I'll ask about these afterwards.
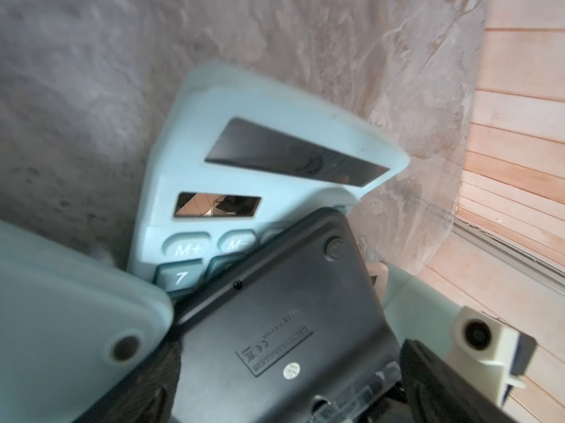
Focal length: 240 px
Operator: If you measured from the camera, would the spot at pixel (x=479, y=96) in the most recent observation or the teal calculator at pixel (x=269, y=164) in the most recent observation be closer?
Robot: The teal calculator at pixel (x=269, y=164) in the most recent observation.
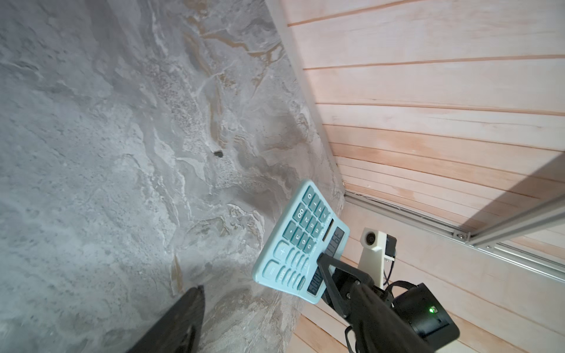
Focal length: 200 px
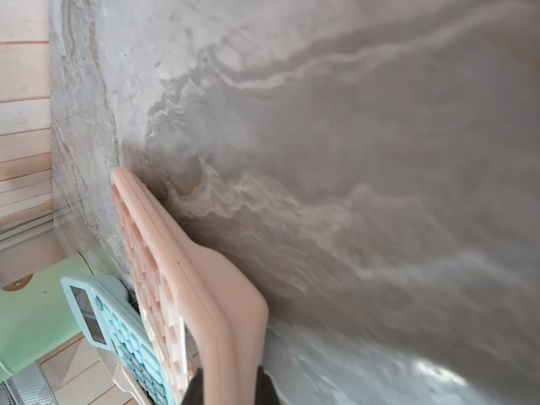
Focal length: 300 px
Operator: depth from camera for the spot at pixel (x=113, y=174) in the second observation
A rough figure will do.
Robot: Approx. 0.14 m.
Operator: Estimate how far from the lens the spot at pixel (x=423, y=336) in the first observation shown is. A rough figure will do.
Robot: Approx. 0.28 m.
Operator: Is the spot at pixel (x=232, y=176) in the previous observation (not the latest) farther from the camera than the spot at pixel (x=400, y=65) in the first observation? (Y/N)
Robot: Y.
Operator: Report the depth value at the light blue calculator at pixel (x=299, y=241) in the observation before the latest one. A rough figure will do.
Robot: Approx. 0.22 m.
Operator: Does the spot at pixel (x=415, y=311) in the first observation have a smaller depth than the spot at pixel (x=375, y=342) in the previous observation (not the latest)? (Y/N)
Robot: N.
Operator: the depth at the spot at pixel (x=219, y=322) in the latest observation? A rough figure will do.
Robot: Approx. 0.07 m.
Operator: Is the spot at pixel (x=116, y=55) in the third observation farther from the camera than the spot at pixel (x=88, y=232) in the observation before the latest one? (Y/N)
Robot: N.
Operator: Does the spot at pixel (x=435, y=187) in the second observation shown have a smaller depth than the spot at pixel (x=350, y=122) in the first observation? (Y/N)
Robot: N.
